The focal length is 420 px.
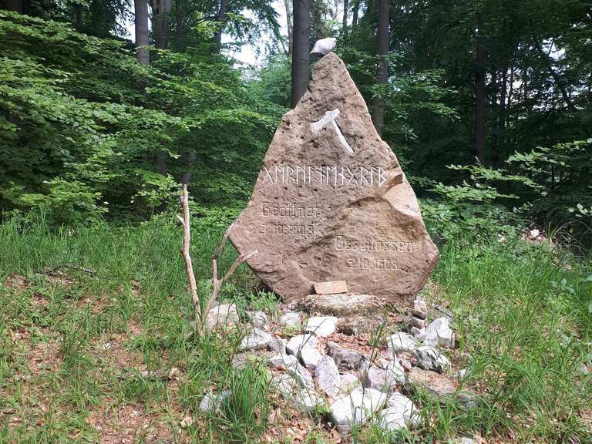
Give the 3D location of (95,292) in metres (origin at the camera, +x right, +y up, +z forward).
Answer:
(-1.59, -0.56, 3.36)

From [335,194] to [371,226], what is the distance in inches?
16.6

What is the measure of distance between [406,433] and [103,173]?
5.51 metres

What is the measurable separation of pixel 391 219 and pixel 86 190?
12.8ft

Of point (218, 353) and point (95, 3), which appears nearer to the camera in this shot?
point (218, 353)

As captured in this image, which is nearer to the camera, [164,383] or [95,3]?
[164,383]

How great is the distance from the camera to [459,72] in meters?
10.7

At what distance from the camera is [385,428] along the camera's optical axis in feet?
6.86

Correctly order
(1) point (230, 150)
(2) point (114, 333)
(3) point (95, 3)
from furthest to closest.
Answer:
(3) point (95, 3) > (1) point (230, 150) > (2) point (114, 333)

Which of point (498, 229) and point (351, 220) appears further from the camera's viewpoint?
point (498, 229)

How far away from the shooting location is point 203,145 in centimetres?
738

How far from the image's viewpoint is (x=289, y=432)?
2191mm

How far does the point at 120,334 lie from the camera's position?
117 inches

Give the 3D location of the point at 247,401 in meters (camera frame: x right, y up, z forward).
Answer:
(-0.25, -0.92, 2.15)

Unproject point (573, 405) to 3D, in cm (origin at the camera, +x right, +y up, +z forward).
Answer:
(150, -100, 229)

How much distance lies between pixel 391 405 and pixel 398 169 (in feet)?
6.78

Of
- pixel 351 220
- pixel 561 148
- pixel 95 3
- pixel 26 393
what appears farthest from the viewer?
pixel 95 3

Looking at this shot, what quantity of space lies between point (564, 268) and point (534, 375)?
7.92 feet

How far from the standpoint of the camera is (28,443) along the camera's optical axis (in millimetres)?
1965

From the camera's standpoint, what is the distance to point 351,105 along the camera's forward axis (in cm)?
380

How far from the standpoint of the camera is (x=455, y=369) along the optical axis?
8.79 ft

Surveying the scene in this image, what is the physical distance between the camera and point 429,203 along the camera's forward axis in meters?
5.98

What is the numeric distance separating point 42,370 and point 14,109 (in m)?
4.04
